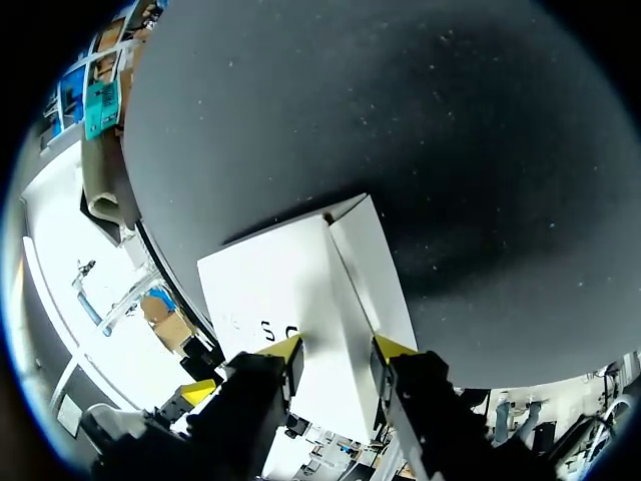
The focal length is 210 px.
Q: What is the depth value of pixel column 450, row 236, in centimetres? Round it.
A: 10 cm
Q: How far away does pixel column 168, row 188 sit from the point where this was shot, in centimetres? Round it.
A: 24 cm
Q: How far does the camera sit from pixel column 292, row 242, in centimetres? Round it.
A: 10 cm
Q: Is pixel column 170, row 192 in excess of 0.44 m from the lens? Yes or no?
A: no
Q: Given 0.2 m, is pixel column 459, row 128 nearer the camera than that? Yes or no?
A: yes
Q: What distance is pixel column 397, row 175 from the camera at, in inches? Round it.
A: 4 in
